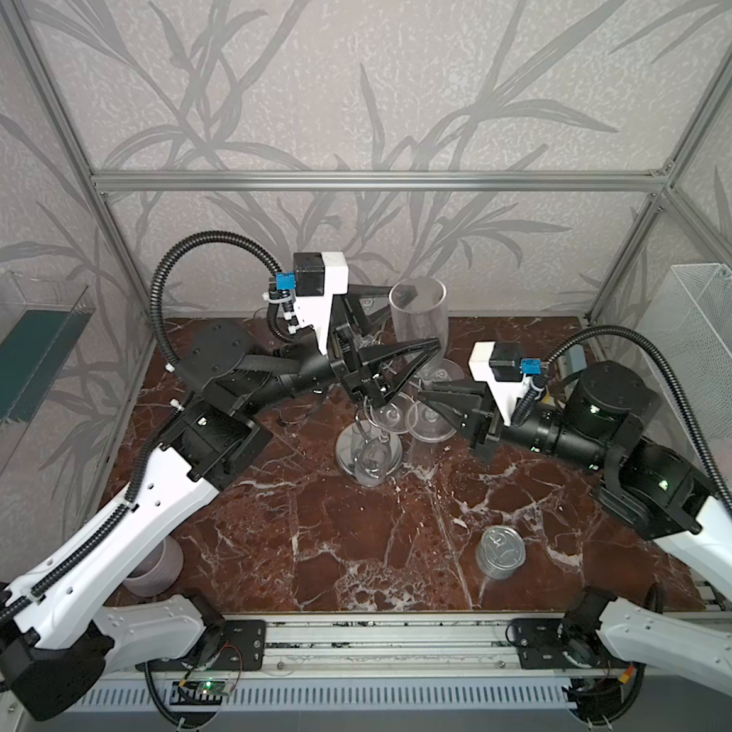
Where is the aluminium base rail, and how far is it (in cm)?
(371, 665), 74.2 cm
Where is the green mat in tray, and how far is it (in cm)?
(25, 364), 65.4 cm
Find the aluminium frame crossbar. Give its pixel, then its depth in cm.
(101, 181), 95.9 cm
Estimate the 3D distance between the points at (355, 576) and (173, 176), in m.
0.865
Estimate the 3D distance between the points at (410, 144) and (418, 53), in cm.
16.1
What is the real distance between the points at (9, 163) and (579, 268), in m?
1.219
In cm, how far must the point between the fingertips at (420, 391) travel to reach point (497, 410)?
10.4
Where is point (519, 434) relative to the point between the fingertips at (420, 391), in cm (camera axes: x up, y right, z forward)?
-4.1, 9.8, -5.9
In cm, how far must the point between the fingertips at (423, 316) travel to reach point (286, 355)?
14.4
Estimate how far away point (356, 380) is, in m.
0.433
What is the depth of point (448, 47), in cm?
80.3
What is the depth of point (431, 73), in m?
0.835
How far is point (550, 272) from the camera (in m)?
1.192
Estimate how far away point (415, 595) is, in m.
0.803
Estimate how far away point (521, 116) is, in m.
0.893
